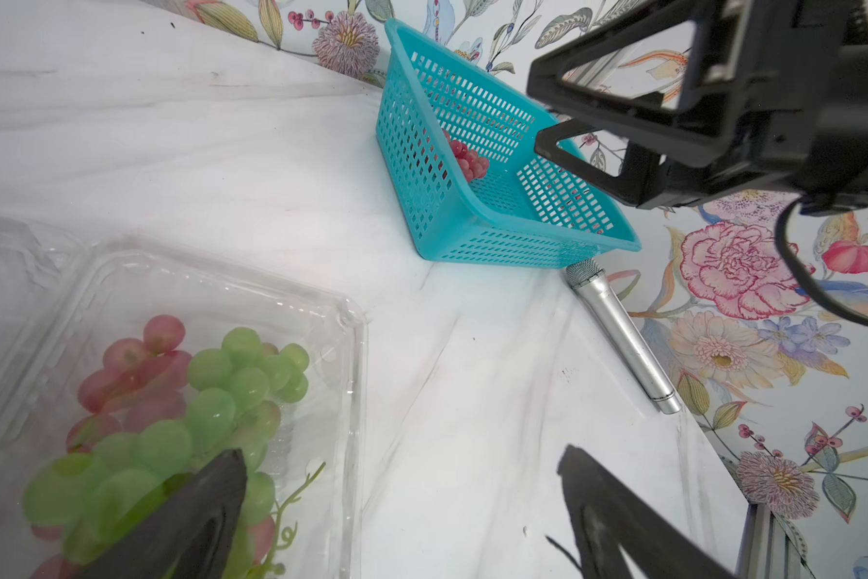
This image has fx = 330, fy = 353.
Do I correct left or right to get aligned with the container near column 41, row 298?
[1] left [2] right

[1] left

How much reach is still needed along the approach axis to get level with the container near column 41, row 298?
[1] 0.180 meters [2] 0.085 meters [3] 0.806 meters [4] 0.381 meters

[2] 0.085 meters

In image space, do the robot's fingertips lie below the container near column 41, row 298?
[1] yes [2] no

[1] yes

